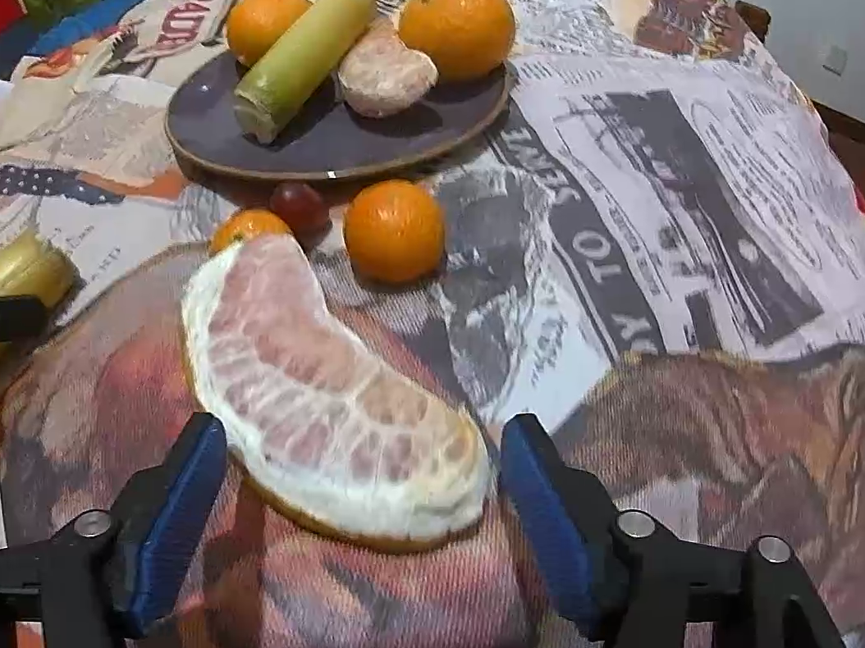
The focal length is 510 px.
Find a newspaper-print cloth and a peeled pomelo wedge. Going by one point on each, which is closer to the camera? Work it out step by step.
Newspaper-print cloth: at (663, 216), depth ≈ 19.5 cm
Peeled pomelo wedge: at (327, 396), depth ≈ 13.2 cm
Depths: 13.2 < 19.5
Closer to the camera: peeled pomelo wedge
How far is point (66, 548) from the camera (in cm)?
6.5
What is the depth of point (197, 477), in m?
0.093
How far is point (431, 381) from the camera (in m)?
0.159
